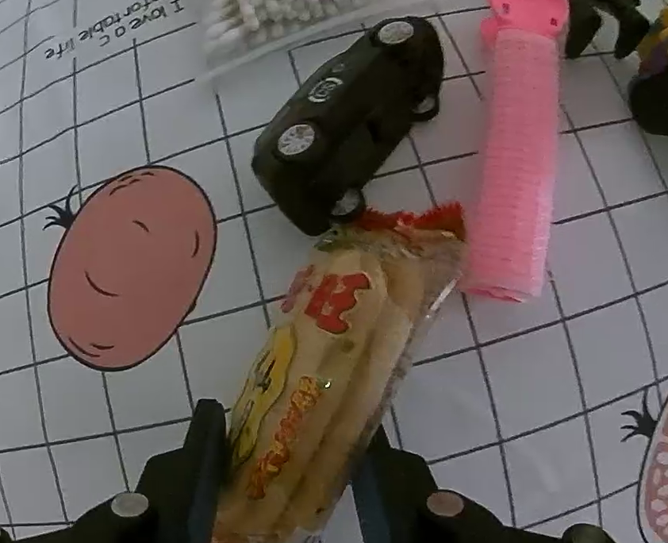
**Question:** Find the depth of pixel (109, 55). Measure in millimetres. Roughly is fine. Reply in plain English.
**Answer:** Somewhere near 173 mm.

**Question:** Find the depth of pixel (662, 190). Measure in millimetres. Roughly is fine. Reply in plain English.
**Answer:** Somewhere near 143 mm.

**Question:** Find the depth of pixel (47, 452). Measure in millimetres. Roughly is fine. Reply in plain English.
**Answer:** Somewhere near 141 mm.

**Question:** Find the depth of pixel (175, 128). Measure in millimetres. Roughly is fine. Reply in plain English.
**Answer:** Somewhere near 162 mm.

